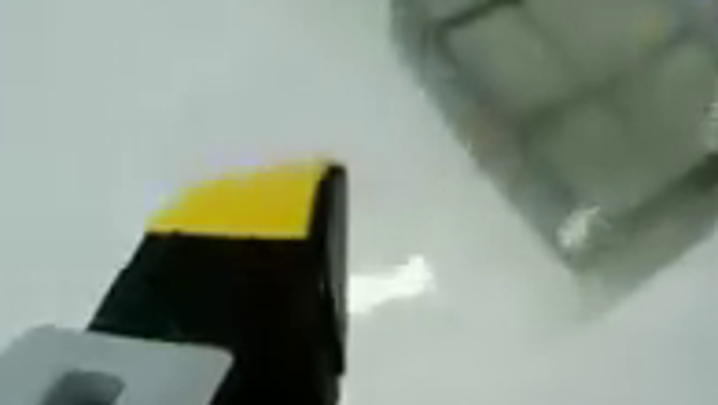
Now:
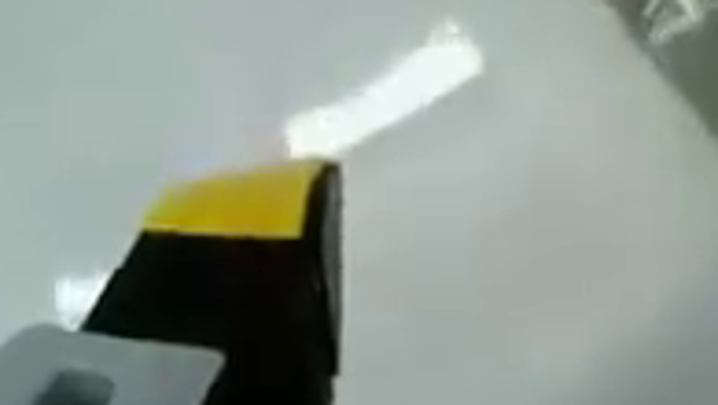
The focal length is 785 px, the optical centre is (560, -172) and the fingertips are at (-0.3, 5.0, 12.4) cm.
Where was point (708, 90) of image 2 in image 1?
[538, 204]
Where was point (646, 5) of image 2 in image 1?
[489, 141]
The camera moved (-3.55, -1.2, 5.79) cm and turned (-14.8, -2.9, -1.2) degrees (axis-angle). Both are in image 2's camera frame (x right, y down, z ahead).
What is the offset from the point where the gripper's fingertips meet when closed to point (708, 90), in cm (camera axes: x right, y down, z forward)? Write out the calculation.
In image 1: (538, 204)
Lens distortion: too large to triangulate
Estimated depth ≈ 17.8 cm
Right of the camera ≈ 3.5 cm
Down from the camera ≈ 6.2 cm
Offset = (right, down, depth) - fingertips = (3.5, 6.2, 17.8) - (-0.3, 5.0, 12.4) = (3.8, 1.2, 5.4) cm
Is that point where the fingertips would close? no
